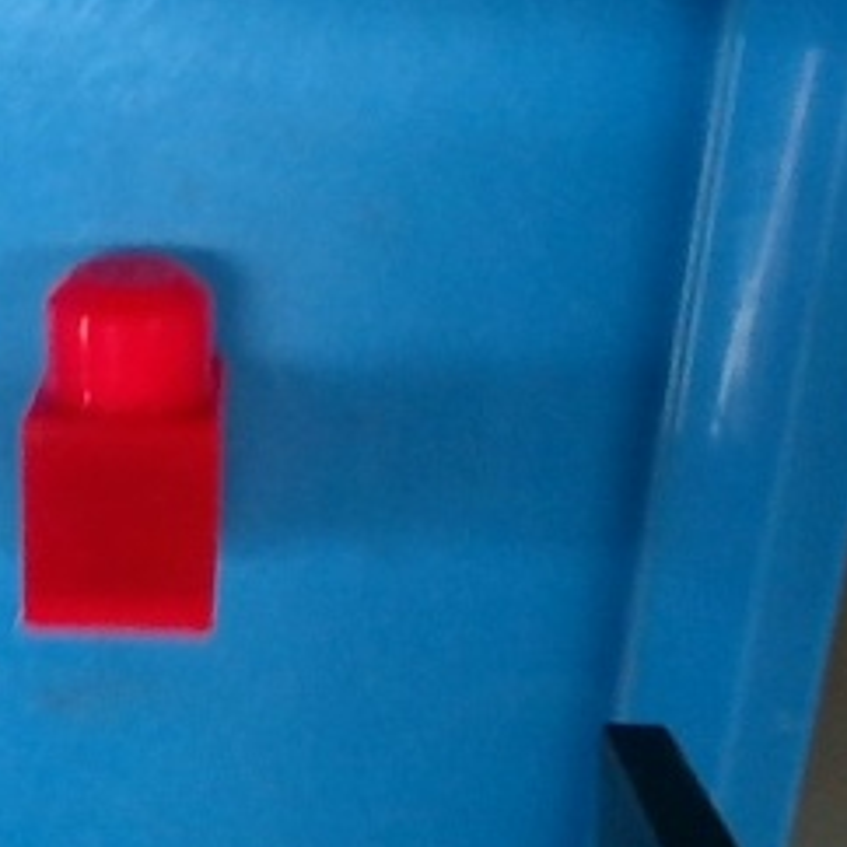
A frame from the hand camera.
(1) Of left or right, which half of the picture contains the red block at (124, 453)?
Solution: Left.
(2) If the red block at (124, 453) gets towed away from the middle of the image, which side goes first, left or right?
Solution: Left.
